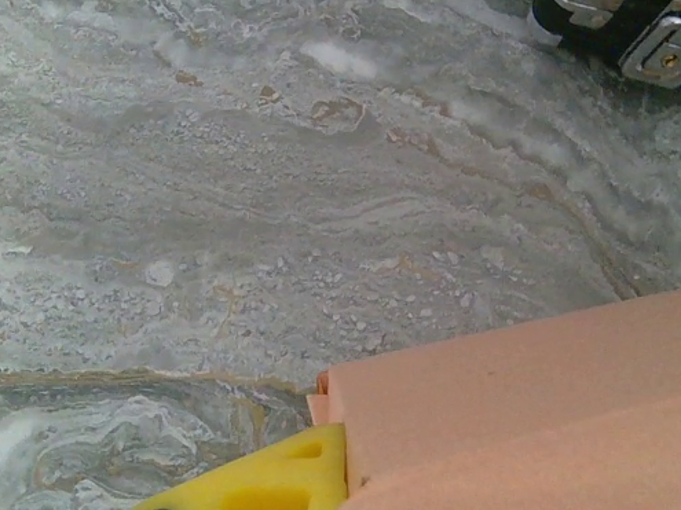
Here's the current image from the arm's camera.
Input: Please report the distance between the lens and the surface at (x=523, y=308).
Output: The camera is 20.3 centimeters from the surface at (x=523, y=308).
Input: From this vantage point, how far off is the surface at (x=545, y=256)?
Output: Approximately 20.8 centimeters.
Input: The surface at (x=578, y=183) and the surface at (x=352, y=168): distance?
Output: Around 9.1 centimeters.
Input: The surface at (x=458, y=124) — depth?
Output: Depth: 22.1 centimeters.
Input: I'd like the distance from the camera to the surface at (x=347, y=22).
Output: It's roughly 23.2 centimeters from the lens.
